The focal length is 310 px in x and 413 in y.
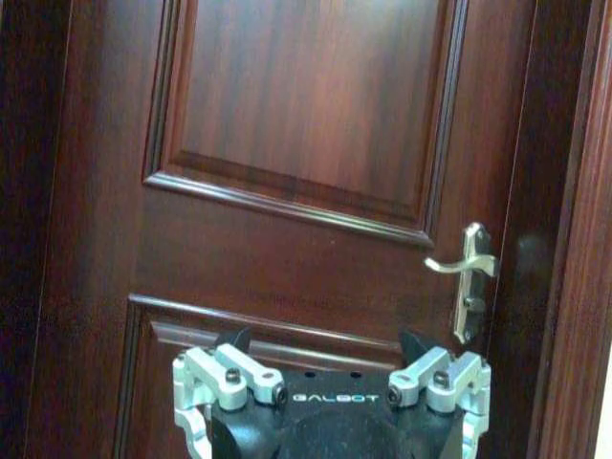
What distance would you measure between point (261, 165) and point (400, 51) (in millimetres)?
253

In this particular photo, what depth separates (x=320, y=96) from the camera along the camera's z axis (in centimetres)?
47.1

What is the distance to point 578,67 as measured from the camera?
423 millimetres

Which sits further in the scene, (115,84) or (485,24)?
(485,24)

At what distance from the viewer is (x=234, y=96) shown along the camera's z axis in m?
0.456

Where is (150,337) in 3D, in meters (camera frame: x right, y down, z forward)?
(-0.236, 0.115, 0.461)

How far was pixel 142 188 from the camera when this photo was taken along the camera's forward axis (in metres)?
0.448

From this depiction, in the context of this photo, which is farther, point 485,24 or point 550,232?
point 485,24

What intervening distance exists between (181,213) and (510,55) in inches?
21.64

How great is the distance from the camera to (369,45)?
0.476 m

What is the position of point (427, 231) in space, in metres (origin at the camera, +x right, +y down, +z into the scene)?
(0.192, -0.002, 0.504)

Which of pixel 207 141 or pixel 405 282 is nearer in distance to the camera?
pixel 207 141

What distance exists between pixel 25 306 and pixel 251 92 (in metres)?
0.368

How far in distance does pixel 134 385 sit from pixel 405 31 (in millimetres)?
578

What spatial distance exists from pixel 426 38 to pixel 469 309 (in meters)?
0.328

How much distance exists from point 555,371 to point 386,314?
0.224 meters

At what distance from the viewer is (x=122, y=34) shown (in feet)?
1.414

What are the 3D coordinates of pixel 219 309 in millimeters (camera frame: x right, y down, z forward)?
(-137, 86, 474)

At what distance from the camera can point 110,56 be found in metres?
0.431

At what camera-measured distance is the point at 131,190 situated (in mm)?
446

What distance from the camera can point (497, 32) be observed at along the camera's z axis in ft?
1.629
